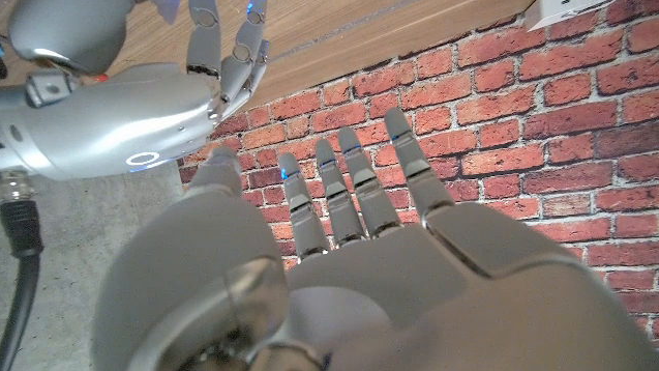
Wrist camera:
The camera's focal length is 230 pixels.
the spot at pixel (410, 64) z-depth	66 cm
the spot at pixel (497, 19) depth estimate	57 cm
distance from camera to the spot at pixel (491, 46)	60 cm
